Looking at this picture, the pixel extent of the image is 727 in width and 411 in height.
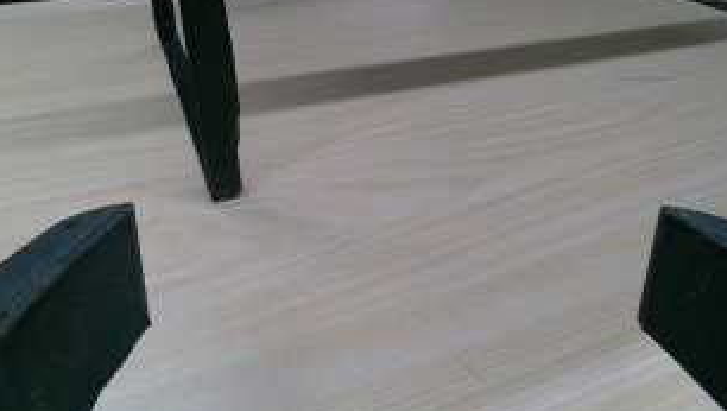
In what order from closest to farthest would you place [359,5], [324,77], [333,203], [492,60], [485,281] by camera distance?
1. [485,281]
2. [333,203]
3. [324,77]
4. [492,60]
5. [359,5]

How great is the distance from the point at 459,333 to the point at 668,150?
0.17m

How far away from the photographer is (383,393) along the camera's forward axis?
145 mm

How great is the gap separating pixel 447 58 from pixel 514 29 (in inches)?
3.36

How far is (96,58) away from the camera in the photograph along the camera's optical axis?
0.33m

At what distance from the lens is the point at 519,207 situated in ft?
0.71

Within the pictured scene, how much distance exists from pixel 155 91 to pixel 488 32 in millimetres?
241

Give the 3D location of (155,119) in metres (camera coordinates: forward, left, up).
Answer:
(0.265, 0.109, 0.045)

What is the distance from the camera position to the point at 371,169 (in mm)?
234

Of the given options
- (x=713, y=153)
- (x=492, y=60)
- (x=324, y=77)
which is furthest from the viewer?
(x=492, y=60)

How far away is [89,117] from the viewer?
264 mm

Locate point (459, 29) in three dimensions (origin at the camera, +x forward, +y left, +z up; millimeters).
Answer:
(391, -73, 133)

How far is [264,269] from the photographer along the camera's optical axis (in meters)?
0.18

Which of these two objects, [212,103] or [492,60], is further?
[492,60]

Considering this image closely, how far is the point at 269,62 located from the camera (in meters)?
0.33

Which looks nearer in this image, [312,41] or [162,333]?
[162,333]

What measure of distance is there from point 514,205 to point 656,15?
1.062ft

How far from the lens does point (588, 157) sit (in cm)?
24.9

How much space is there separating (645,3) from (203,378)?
0.49 m

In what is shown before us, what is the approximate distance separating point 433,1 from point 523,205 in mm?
289

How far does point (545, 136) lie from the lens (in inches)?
10.35

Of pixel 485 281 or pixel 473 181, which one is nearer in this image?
pixel 485 281

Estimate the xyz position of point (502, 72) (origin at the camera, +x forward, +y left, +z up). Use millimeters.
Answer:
(327, -87, 84)
